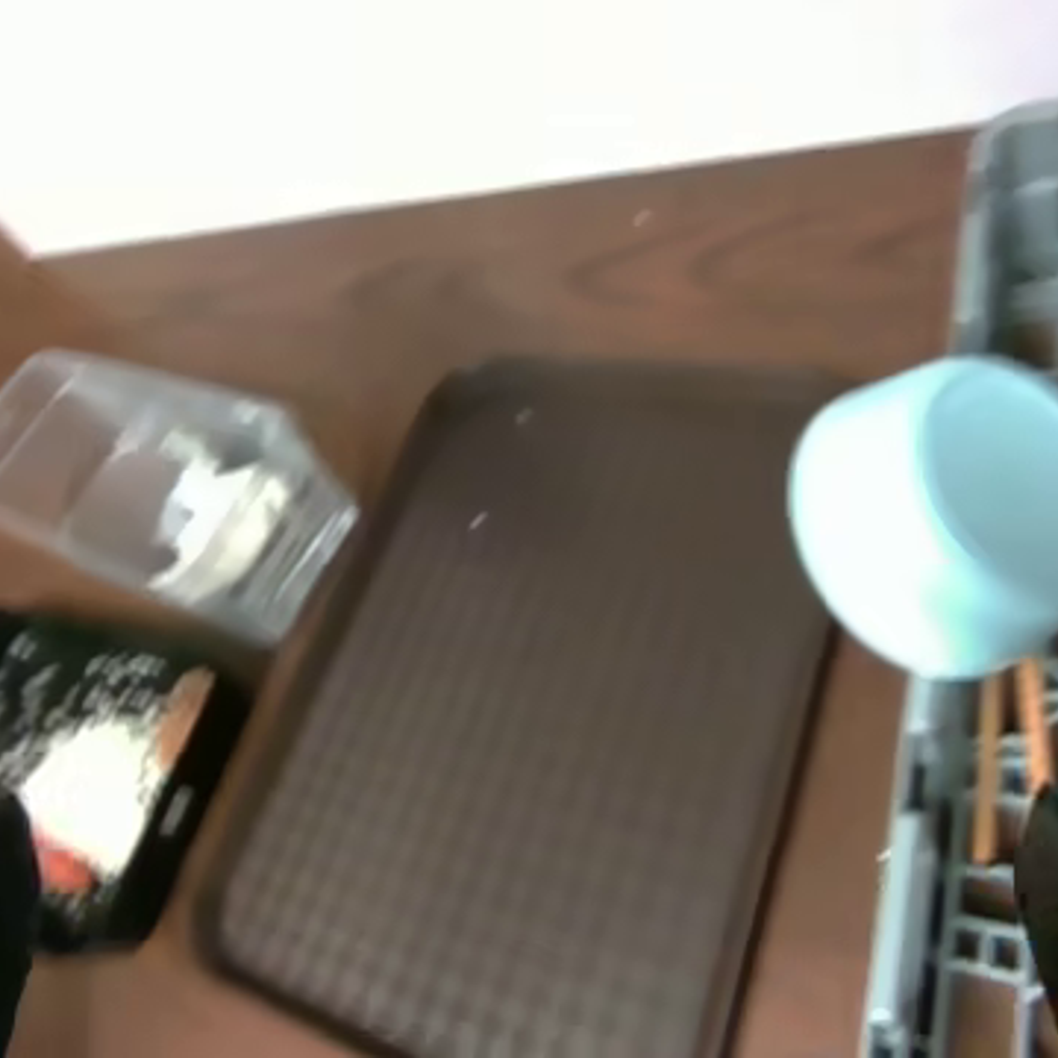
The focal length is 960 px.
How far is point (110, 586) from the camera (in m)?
0.707
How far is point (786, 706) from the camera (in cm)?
45.6
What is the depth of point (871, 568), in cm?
32.0
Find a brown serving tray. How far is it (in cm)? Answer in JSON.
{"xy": [480, 897], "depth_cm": 46.8}
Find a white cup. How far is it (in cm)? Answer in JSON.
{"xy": [959, 483], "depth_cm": 31.1}
